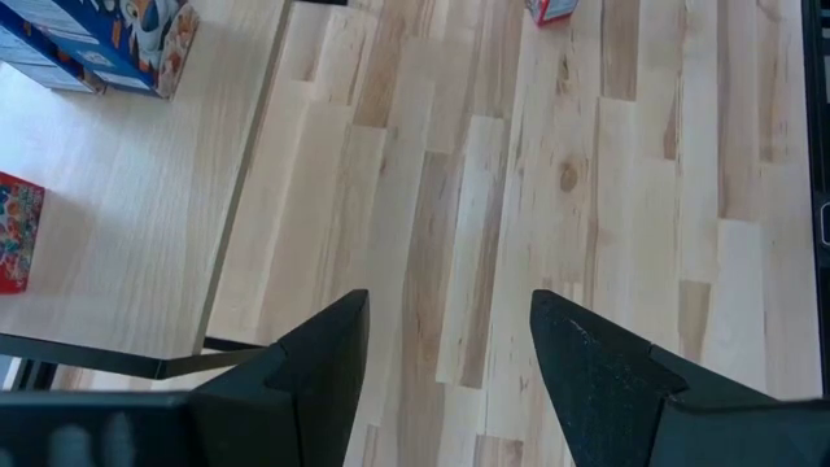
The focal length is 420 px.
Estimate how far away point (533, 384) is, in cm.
39.8
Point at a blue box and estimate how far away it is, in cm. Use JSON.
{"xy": [127, 36], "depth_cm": 25.2}
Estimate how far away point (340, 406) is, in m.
0.079
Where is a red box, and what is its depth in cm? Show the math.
Location: (21, 193)
Endpoints: (22, 180), (22, 291)
Apparent size = 291 - 180 = 111 px
Physical size ~ 7.2 cm
Depth = focal length * physical size / apparent size = 420 * 7.2 / 111 = 27.2 cm
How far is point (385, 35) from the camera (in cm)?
48.2
